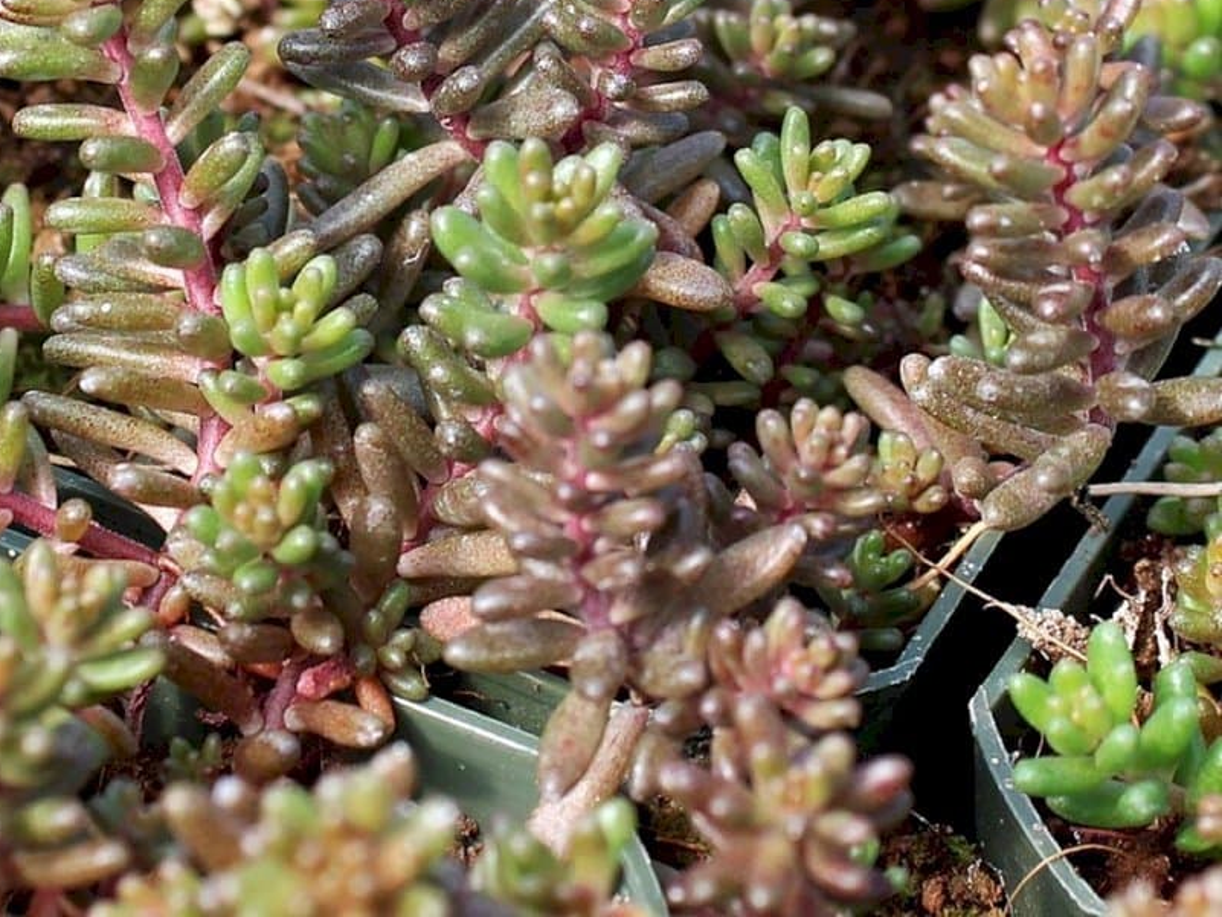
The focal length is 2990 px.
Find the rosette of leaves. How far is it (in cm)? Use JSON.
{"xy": [600, 550], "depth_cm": 29.4}
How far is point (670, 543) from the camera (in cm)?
30.2
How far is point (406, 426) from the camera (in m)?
0.320
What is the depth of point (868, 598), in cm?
33.0
